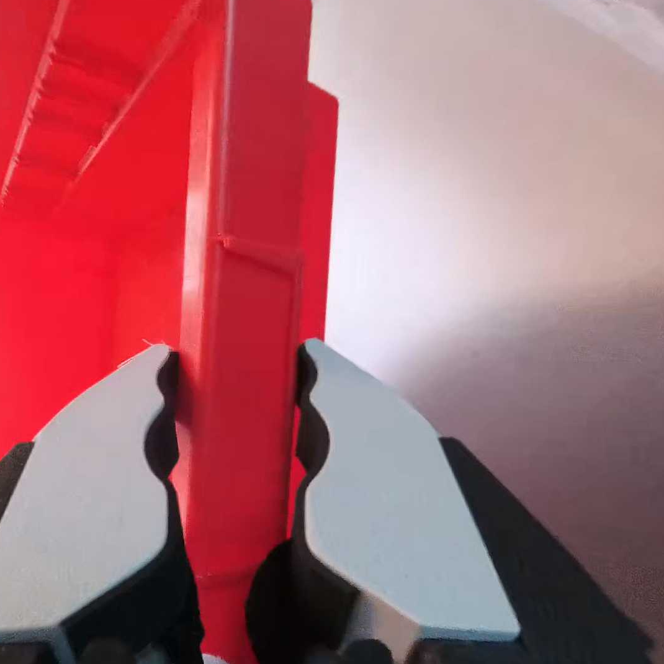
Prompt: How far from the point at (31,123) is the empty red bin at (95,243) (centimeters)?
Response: 13.0 centimeters

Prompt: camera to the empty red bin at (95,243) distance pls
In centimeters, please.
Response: 30.8 centimeters

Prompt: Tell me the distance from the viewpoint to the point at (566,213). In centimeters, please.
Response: 23.9 centimeters

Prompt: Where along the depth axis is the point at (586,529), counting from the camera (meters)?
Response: 0.202 meters

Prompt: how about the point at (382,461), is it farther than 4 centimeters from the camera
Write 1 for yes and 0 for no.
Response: 1

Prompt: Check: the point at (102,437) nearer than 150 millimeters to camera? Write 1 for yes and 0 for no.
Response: 1

